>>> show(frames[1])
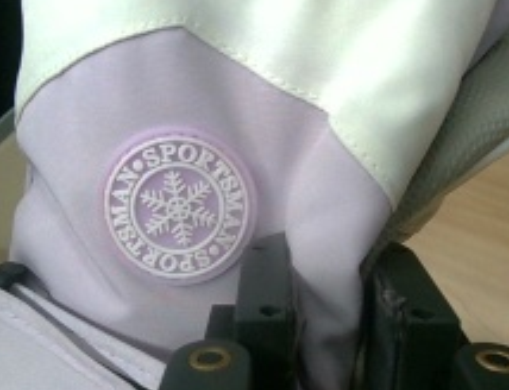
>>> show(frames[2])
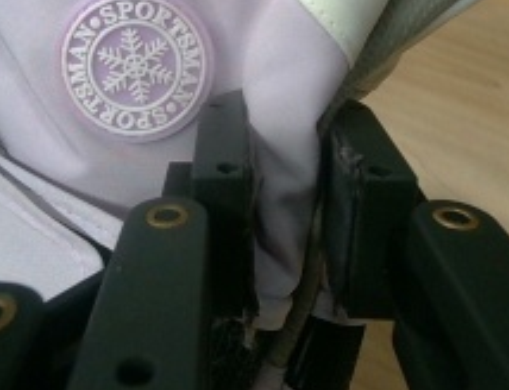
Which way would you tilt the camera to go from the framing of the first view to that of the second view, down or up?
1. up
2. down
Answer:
2
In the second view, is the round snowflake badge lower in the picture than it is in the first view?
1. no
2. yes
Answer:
1
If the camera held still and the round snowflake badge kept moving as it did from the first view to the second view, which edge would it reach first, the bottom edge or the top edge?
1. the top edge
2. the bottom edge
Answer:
1
